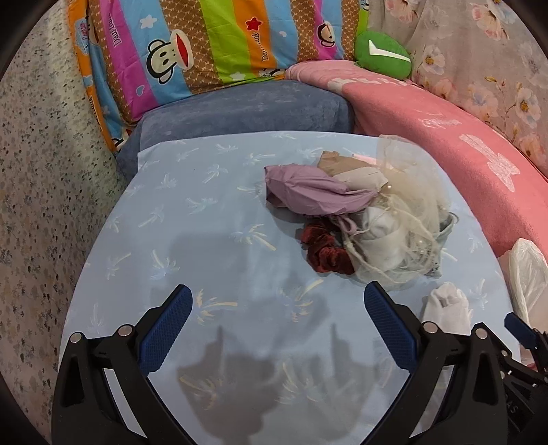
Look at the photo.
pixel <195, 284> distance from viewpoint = 212 mm.
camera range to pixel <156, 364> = 61 mm.
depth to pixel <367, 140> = 409 mm.
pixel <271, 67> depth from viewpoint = 781 mm.
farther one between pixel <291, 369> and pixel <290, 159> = Pixel <290, 159>.
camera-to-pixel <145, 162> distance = 405 mm.
